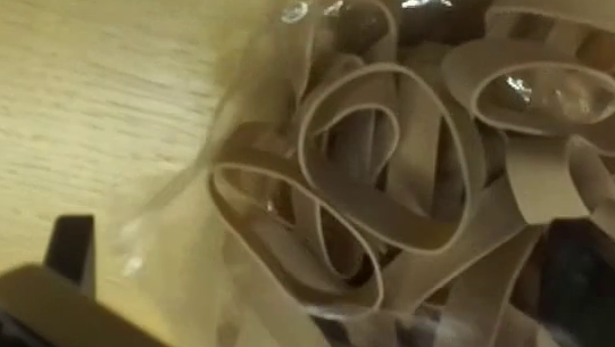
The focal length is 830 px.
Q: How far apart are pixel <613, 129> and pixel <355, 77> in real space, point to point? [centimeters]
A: About 5.9 cm.
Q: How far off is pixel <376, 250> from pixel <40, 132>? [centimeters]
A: About 10.4 cm.
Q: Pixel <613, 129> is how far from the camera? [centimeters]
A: About 20.7 cm.
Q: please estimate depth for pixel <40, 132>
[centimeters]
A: About 24.1 cm.
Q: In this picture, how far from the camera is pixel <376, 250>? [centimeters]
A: About 21.7 cm.
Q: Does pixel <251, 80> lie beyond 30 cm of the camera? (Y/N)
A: N.
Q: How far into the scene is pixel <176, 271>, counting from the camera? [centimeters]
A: About 27.0 cm.
